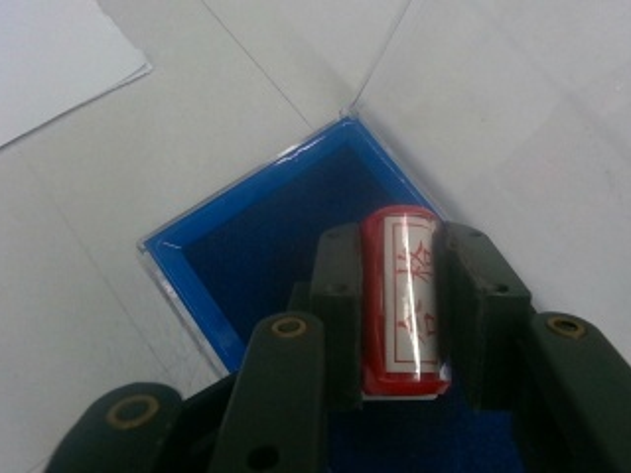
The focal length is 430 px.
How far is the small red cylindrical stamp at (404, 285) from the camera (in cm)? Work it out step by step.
Real span ≈ 4.1 cm
Edge pixels: (403, 205), (406, 395)
Span in the image = √((406 − 403)² + (395 − 205)²) = 190 px
Distance from the camera = focal length × real span ÷ span in the image = 430 × 4.1 ÷ 190 = 9.3 cm
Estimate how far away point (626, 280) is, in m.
0.16
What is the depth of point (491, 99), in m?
0.18
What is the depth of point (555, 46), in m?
0.20
